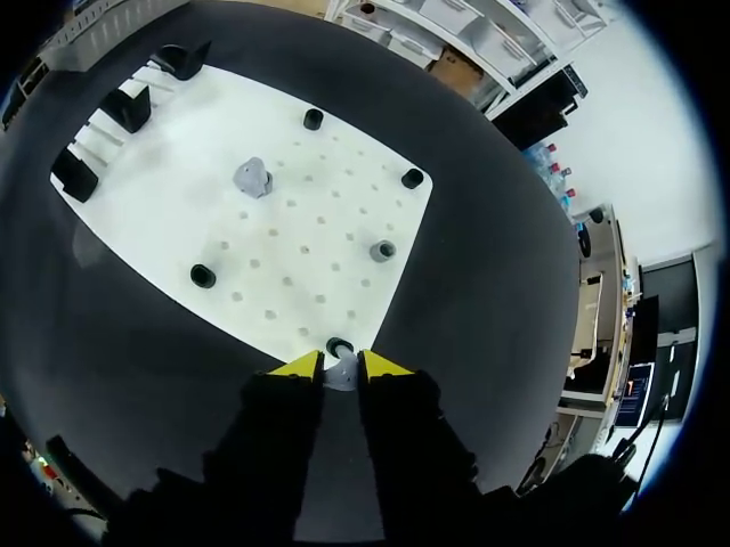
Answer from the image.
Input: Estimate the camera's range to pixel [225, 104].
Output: ~12.6 cm
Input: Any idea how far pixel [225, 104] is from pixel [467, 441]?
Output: ~33.9 cm
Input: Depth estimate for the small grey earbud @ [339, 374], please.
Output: ~9.2 cm
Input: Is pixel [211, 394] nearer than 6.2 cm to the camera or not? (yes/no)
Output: no
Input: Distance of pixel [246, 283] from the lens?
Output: ~11.9 cm
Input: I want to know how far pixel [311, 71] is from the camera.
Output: ~16.2 cm
